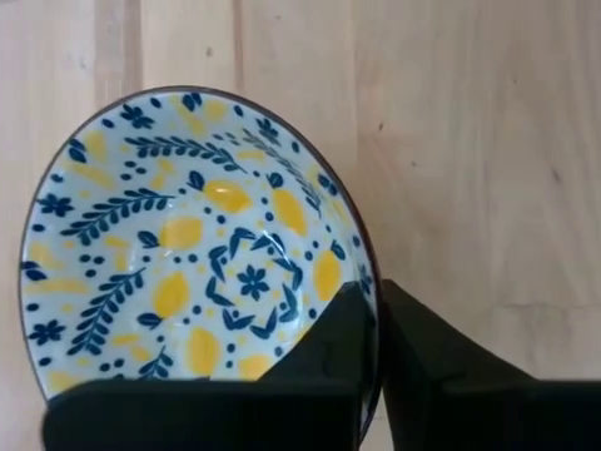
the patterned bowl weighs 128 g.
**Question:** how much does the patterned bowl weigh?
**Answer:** the patterned bowl weighs 128 g.

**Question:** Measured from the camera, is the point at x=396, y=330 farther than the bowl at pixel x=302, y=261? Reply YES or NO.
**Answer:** NO

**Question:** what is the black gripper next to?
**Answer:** it's right at the edge of the patterned bowl.

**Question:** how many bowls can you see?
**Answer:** there's just one bowl.

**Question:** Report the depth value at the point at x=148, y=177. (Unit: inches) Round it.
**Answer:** 5 inches or so.

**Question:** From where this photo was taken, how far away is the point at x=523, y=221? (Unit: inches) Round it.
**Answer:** It's about 5 inches away.

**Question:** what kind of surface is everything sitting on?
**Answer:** it's a light wooden surface.

